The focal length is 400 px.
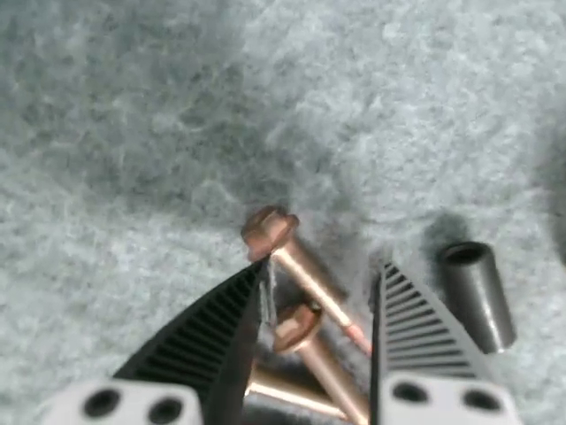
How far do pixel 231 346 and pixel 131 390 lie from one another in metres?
0.027

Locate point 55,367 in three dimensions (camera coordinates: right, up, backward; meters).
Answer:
(-0.073, -0.050, -0.129)

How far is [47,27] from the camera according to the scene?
109 millimetres

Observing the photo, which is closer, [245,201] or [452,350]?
[452,350]

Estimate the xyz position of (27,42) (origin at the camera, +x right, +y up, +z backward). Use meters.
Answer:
(-0.070, 0.047, -0.109)

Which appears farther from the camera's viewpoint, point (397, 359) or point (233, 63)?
point (233, 63)

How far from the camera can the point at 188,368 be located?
0.088m

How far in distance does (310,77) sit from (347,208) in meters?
0.042

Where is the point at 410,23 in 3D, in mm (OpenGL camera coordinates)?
(38, 56, -120)

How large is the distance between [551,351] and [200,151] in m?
0.145

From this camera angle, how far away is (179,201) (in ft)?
0.401

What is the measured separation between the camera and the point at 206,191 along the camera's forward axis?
0.123 meters

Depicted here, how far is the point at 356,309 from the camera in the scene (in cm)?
13.6

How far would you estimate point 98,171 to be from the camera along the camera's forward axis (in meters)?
0.118

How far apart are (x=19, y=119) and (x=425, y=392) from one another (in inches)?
4.87

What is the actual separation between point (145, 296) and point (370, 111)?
0.092 meters

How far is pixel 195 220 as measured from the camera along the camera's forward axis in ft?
0.407

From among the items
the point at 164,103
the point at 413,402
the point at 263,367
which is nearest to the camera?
the point at 413,402

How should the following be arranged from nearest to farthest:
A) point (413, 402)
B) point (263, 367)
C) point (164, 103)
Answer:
point (413, 402), point (164, 103), point (263, 367)

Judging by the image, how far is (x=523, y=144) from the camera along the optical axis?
131 mm

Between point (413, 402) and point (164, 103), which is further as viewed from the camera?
point (164, 103)

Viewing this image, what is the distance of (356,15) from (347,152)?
0.040 m

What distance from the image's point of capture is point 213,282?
129 mm
